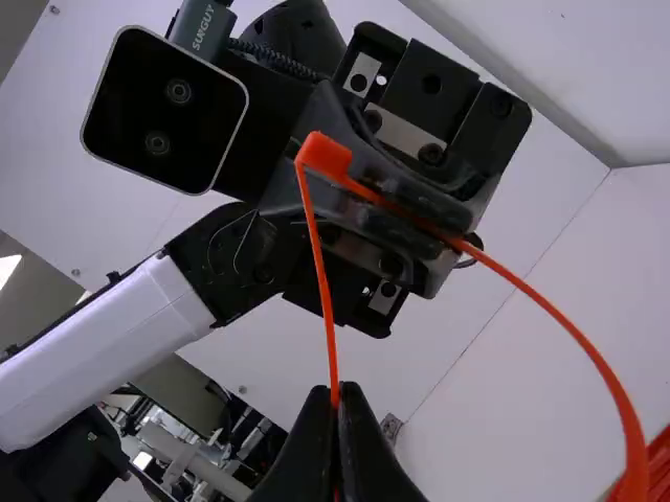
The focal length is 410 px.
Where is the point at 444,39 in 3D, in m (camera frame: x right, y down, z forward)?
(0.189, -0.381, 0.715)

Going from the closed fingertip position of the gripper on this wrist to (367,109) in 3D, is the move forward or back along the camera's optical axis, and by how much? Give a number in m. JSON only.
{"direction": "forward", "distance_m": 0.029}

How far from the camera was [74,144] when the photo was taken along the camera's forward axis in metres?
0.746

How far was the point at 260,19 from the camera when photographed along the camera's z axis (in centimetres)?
20.0

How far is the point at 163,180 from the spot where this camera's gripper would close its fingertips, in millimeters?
93

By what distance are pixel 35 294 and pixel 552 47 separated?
3.404 m

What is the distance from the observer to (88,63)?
0.725m

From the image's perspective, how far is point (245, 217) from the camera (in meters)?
0.218

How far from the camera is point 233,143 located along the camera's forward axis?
0.153 metres

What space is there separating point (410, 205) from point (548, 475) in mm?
503

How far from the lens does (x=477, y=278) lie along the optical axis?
762 millimetres

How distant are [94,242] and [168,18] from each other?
0.426 m

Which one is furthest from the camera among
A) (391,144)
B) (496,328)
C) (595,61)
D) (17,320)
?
(17,320)

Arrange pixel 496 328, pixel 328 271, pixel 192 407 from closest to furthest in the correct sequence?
pixel 328 271 < pixel 496 328 < pixel 192 407

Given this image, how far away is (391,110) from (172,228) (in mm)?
703

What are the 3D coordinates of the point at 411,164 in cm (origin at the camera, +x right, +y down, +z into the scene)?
(2.3, -2.7, 12.3)

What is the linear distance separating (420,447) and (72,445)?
550mm

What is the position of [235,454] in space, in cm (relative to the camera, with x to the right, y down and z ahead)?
(-42.7, 83.7, 172.0)

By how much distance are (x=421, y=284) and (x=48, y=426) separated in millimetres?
284

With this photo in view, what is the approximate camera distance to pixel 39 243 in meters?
0.775

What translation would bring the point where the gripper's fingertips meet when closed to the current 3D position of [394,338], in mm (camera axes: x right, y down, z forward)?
(109, 122, 687)

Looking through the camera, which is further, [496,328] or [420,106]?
[496,328]

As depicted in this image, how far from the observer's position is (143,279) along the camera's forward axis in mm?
245

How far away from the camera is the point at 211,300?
236mm

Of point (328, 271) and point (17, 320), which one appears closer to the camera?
point (328, 271)

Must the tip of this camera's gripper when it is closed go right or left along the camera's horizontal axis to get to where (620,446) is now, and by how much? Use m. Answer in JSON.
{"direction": "right", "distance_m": 0.275}

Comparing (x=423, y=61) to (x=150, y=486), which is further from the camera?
(x=150, y=486)
